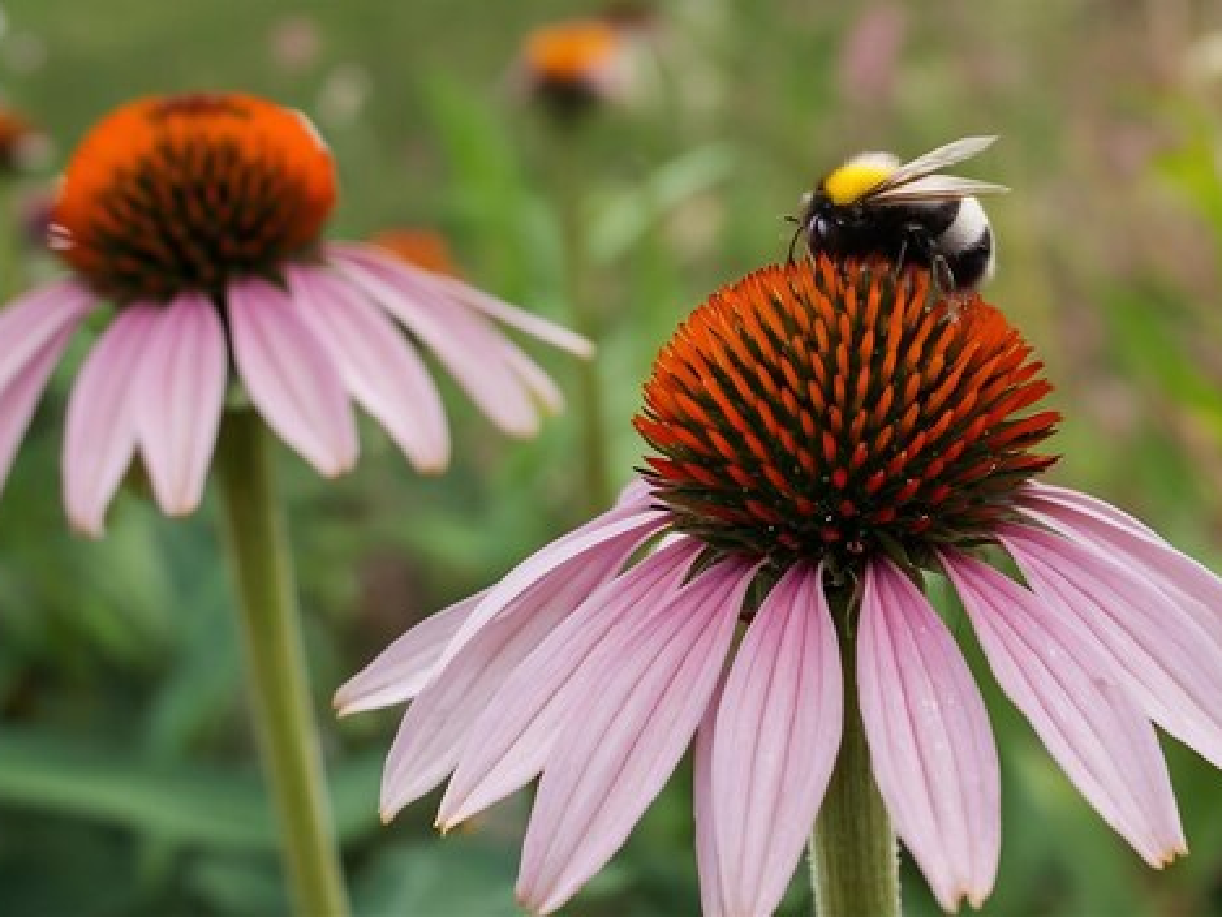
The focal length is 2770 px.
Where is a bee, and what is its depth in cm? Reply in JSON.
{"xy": [905, 214], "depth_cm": 25.6}
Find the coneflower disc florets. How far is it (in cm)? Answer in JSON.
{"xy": [840, 418], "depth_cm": 23.6}
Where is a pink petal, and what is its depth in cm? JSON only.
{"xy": [1160, 660], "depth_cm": 21.4}
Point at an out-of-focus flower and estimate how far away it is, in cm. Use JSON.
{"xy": [212, 313], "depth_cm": 30.4}
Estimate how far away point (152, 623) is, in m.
0.45
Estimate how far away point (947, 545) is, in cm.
23.2
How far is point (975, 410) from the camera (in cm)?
23.8
